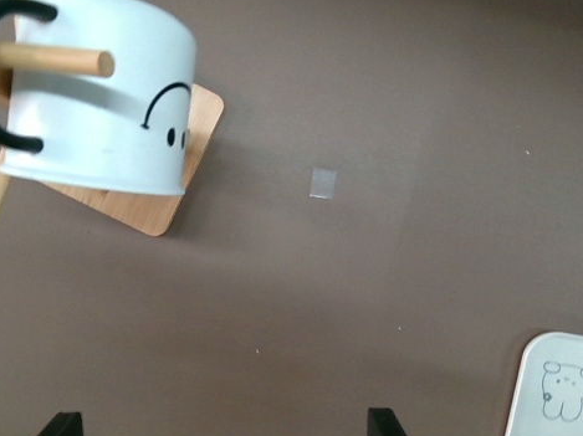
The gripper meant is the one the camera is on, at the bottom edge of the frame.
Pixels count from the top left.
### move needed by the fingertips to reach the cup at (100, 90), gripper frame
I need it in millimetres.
I can touch the cup at (100, 90) with my fingertips by moving 61 mm to the left, 124 mm up and 61 mm forward.

